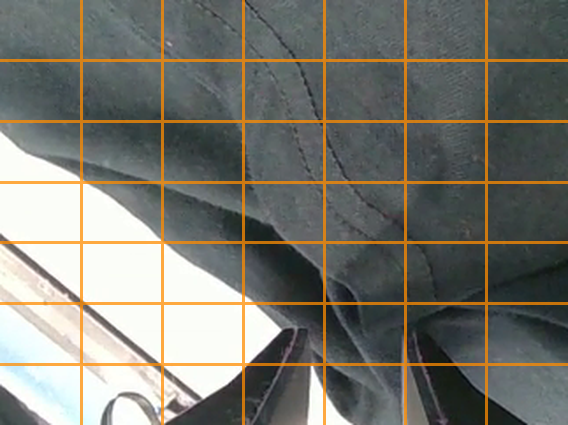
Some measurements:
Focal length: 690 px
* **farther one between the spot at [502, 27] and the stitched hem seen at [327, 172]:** the stitched hem seen at [327, 172]
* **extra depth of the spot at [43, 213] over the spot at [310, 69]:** 18cm
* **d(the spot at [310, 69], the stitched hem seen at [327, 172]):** 2cm
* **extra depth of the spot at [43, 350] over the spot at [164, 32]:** 38cm
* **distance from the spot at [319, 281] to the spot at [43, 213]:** 18cm
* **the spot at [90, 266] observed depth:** 32cm
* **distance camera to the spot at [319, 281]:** 16cm
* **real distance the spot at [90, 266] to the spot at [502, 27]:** 26cm
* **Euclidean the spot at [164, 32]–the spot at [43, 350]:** 44cm
